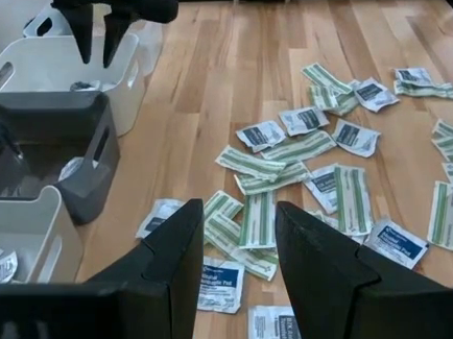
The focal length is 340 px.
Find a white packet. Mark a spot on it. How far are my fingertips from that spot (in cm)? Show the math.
Where the fingertips would meet: at (245, 221), depth ≈ 11.0 cm
White packet: at (219, 295), depth ≈ 30.1 cm
Forward = object depth − fingertip depth = 30.1 − 11.0 = 19.1 cm
Right of the fingertips ≈ -0.5 cm
Down from the fingertips ≈ 10.0 cm
Total distance = √(forward² + right² + down²) = √(19.1² + (-0.5)² + 10.0²) = 21.6 cm
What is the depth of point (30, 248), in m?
0.347
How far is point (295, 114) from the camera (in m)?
0.459
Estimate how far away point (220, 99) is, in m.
0.496
